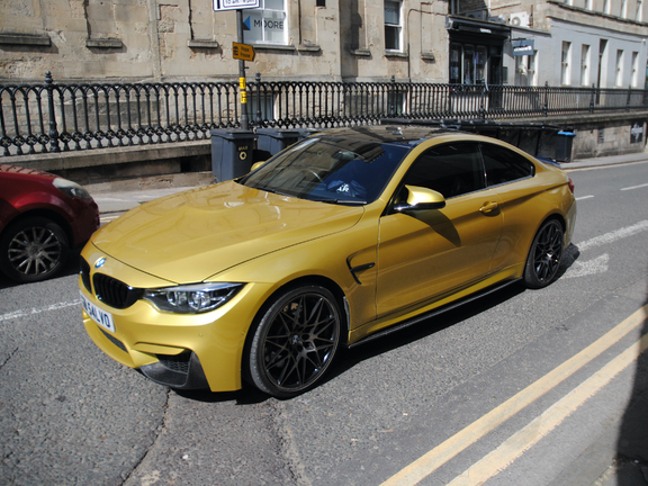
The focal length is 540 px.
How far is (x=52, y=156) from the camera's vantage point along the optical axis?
10449mm

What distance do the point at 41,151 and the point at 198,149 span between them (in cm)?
334

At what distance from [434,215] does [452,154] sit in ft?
2.50

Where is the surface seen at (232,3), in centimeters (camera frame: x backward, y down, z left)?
(-1007, -445, 171)

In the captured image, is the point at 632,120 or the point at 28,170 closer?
the point at 28,170

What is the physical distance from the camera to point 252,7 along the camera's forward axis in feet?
32.8

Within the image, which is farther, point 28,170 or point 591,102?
point 591,102

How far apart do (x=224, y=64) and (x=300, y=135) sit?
672cm

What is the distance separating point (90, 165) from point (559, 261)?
909cm

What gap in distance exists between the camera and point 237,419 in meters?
3.22

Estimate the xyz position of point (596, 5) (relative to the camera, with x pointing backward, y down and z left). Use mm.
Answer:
(-34627, -14962, -17144)

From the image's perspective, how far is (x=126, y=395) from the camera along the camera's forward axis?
11.2ft

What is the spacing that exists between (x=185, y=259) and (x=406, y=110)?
16.7 meters

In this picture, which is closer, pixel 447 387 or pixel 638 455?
pixel 638 455

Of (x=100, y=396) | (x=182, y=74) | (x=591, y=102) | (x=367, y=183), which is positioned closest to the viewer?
(x=100, y=396)

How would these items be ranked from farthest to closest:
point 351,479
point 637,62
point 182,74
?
point 637,62 → point 182,74 → point 351,479

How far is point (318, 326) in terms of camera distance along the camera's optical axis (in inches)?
138

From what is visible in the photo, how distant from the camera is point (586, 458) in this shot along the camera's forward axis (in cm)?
298

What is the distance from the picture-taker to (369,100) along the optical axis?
19.9 m

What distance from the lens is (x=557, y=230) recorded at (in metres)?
5.58

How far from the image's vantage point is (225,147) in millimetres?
10891

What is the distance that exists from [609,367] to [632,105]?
29110 millimetres

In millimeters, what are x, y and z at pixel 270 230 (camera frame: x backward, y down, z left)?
(-3415, -81, 337)
